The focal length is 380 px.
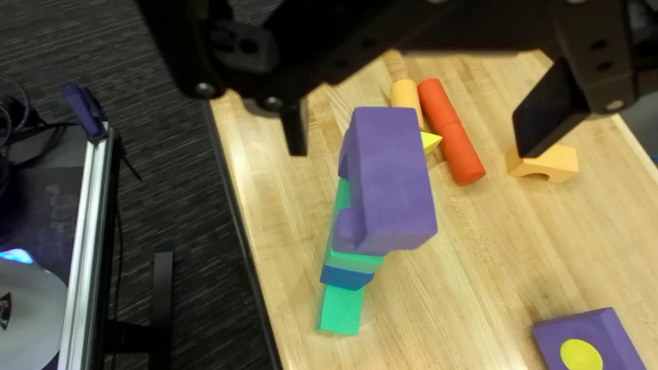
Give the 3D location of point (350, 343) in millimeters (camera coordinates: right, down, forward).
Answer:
(18, 141, 341)

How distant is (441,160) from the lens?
43.0cm

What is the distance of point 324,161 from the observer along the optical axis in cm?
41.4

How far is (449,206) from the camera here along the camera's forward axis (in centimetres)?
41.3

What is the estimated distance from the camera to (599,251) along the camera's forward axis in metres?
0.40

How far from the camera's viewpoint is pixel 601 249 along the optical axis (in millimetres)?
400

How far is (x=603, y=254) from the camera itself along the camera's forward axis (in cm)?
39.8

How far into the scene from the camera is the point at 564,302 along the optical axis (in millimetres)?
377

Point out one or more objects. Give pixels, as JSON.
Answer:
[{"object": "top purple block", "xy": [394, 174]}]

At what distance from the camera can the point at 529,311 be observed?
1.222 feet

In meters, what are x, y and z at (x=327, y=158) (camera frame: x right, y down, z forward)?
(-0.004, -0.032, 0.416)
